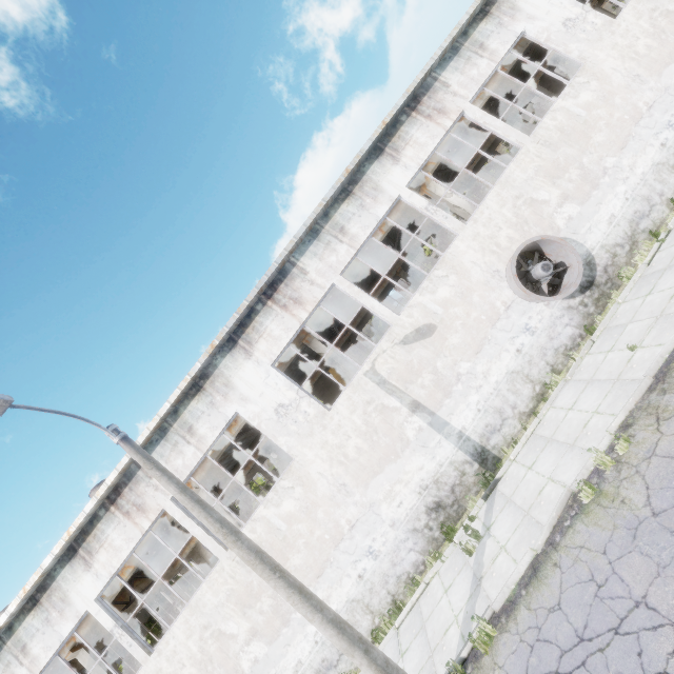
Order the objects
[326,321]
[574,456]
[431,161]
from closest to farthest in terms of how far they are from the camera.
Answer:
[574,456], [431,161], [326,321]

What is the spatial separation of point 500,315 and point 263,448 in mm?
21213

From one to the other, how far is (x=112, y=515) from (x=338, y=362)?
32.2ft

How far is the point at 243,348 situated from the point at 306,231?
4.82 m

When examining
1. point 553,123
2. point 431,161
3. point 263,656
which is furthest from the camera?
point 431,161

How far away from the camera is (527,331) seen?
1139cm

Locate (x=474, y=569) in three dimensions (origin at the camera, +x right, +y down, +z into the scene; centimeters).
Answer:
(349, 589, 855)

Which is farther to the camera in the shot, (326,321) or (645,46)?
(326,321)

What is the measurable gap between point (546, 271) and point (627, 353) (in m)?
3.45

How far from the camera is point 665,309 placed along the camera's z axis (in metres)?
8.55

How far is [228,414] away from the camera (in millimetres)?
11844

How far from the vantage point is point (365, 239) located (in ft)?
40.6

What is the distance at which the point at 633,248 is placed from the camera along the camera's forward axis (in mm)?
11469

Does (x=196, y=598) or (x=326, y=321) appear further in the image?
(x=326, y=321)

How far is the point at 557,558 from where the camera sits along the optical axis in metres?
6.56

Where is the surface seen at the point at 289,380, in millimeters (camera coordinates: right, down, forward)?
(-1681, 1533, 11820)

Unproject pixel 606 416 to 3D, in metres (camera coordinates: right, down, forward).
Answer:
(6.33, 1.87, 7.93)

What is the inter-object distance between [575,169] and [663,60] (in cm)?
533

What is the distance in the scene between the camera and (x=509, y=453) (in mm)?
10758

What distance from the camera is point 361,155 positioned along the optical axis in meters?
12.3

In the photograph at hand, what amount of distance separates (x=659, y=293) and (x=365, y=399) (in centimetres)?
880

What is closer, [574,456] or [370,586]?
[574,456]

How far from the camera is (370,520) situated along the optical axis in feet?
36.1
